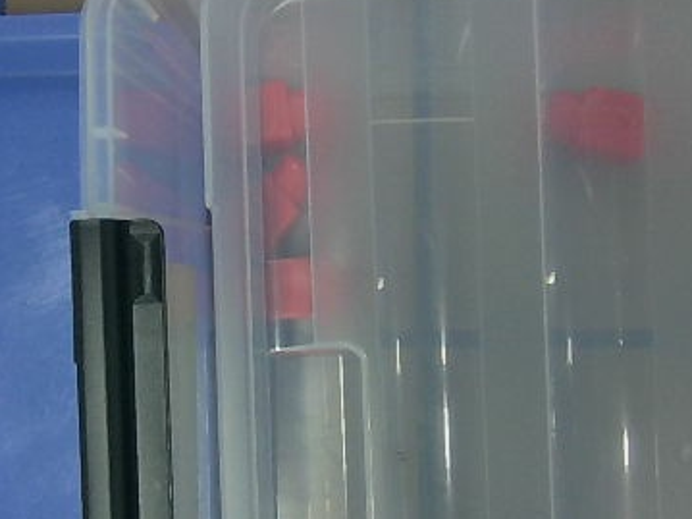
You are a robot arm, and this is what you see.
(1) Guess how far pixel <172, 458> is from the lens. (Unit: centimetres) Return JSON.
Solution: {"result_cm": 32.7}
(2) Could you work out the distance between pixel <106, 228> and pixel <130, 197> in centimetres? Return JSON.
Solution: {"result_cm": 2.7}
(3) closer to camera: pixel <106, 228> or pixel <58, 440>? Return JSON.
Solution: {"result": "pixel <106, 228>"}
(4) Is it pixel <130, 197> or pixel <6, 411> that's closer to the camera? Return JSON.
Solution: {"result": "pixel <130, 197>"}
